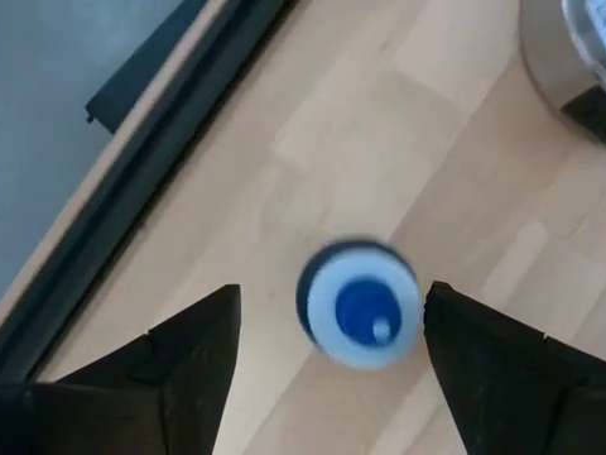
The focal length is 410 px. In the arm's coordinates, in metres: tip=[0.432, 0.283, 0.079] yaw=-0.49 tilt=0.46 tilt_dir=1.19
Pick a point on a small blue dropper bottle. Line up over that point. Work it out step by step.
Small blue dropper bottle: pixel (359, 307)
Going straight down, the gripper lands at: (336, 302)
Gap right in the picture ≈ 0.005 m
Gap up in the picture ≈ -0.001 m
Picture right, in the arm's axes = (cos(yaw), sin(yaw)) = (cos(-0.49), sin(-0.49)) = (0.882, -0.471)
Picture up, in the arm's axes = (-sin(yaw), cos(yaw)) = (0.471, 0.882)
Move = gap right · picture right + gap up · picture up = 0.005 · (0.882, -0.471) + (-0.001) · (0.471, 0.882) = (0.004, -0.003) m
Goal = tip + move = (0.432, 0.283) + (0.004, -0.003) = (0.436, 0.280) m
Length of the move = √(0.004² + (-0.003)²) = 0.005 m
Already lined up (within 0.02 m)? 0.005 < 0.02, so yes
